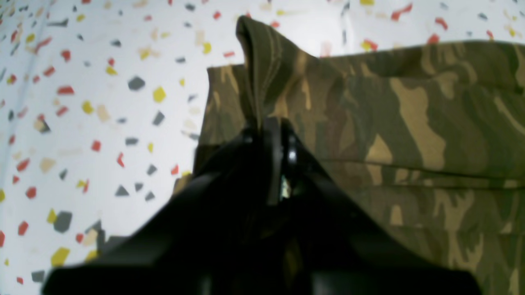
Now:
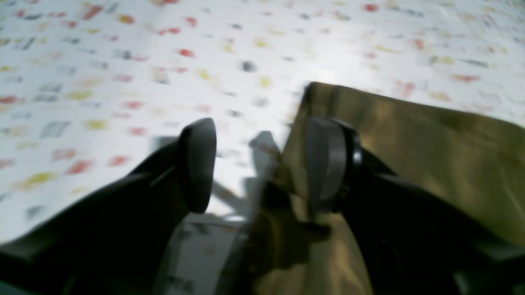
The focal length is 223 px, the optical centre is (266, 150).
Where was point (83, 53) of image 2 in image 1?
[8, 118]
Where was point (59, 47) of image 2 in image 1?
out of view
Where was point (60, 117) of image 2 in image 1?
out of view
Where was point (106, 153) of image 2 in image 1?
[35, 217]
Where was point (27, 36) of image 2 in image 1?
out of view
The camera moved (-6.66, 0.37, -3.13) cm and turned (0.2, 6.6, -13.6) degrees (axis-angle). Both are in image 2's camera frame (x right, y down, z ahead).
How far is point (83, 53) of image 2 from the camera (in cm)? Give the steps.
In image 1: (8, 118)
Lens distortion: too large to triangulate
Estimated depth: about 18.7 cm
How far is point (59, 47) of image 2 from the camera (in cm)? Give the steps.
In image 1: out of view, so can't triangulate
Estimated depth: about 18.5 cm
